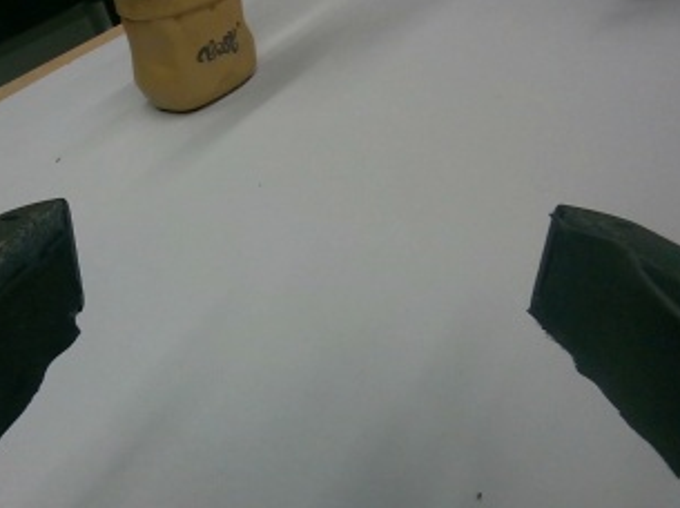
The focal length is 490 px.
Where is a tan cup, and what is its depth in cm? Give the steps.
Position in the image: (183, 45)
Edge pixels: (129, 48), (246, 21)
Size in the image = √((246 - 129)² + (48 - 21)²) = 120 px
Physical size ≈ 7.6 cm
Depth = focal length · physical size / size in the image = 490 · 7.6 / 120 = 31.0 cm
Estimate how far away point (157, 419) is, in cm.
16.0
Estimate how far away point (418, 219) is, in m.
0.206
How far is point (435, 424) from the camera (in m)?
0.142
